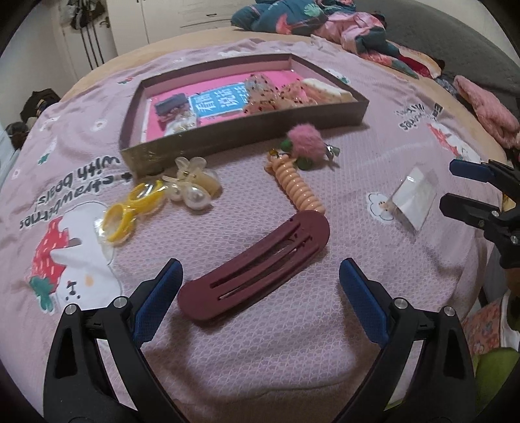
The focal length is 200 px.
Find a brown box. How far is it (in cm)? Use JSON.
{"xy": [247, 133], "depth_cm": 19.1}
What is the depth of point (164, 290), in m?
0.087
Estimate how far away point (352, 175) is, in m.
0.183
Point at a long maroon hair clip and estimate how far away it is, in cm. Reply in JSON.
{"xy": [257, 272], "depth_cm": 12.0}
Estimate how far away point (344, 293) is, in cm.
11.7
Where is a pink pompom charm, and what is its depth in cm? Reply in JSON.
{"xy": [307, 146], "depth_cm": 17.4}
